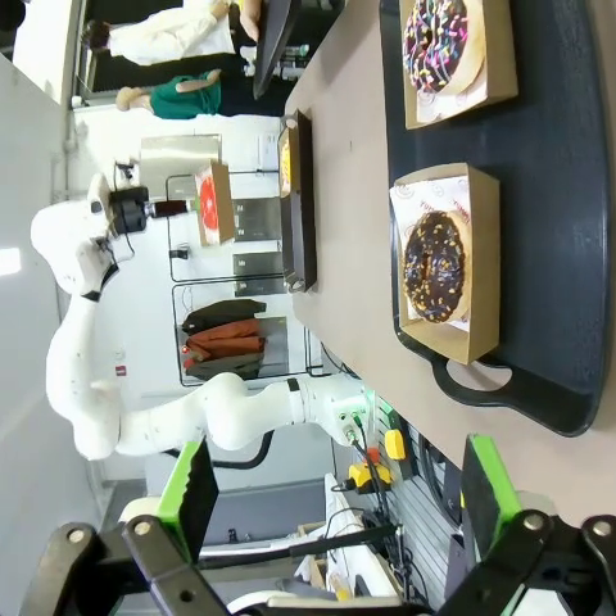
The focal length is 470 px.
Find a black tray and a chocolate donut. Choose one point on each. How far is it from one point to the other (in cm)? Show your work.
Black tray: at (540, 140), depth: about 26.8 cm
Chocolate donut: at (435, 250), depth: about 36.8 cm
Gap in the image plane: about 8.1 cm
Depth gap = 36.8 - 26.8 = 10.0 cm
Distance = sqrt(gap in the image plane^2 + depth gap^2) = sqrt(8.1^2 + 10.0^2) = 12.9 cm
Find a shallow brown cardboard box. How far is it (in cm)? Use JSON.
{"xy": [461, 345], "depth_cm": 34.8}
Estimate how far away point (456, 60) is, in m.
0.290
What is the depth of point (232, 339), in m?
4.386
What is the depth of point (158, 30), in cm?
211.7
